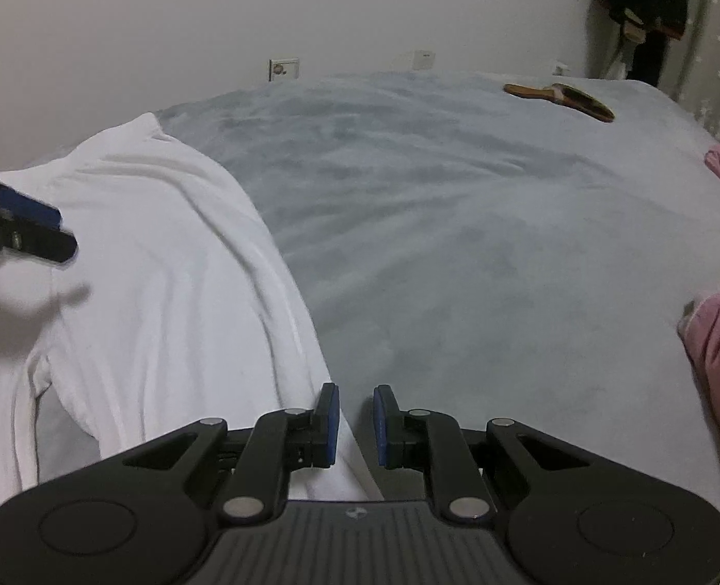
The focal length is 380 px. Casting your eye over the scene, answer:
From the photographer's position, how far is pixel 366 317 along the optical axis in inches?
7.96

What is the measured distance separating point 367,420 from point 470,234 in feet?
0.496

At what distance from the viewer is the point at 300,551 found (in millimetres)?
45

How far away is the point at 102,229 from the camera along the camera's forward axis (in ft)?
0.748

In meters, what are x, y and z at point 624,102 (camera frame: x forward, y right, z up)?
(0.646, 0.607, 0.440)

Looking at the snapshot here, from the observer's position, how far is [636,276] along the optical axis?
0.250 m

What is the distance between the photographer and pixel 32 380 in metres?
0.149

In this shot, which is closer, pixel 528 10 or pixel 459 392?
pixel 459 392

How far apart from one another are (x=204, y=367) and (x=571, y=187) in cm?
34.6

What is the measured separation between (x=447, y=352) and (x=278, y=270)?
0.102m

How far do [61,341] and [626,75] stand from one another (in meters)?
2.364

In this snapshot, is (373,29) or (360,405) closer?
(360,405)

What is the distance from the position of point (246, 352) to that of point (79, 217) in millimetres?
194

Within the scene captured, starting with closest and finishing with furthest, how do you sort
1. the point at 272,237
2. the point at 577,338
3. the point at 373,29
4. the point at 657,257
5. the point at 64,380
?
the point at 64,380
the point at 577,338
the point at 272,237
the point at 657,257
the point at 373,29

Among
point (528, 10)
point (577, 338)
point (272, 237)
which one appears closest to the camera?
point (577, 338)

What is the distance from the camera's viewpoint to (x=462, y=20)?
3.692 ft

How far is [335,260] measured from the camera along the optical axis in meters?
0.227

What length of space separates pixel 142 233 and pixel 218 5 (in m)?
0.906

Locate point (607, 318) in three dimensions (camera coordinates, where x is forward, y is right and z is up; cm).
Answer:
(21.7, 16.4, -1.6)

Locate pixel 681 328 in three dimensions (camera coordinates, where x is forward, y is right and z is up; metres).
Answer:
(0.215, 0.245, -0.025)

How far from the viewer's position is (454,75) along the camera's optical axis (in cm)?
51.1

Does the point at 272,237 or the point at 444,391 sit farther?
the point at 272,237

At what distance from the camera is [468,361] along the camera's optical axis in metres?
0.189
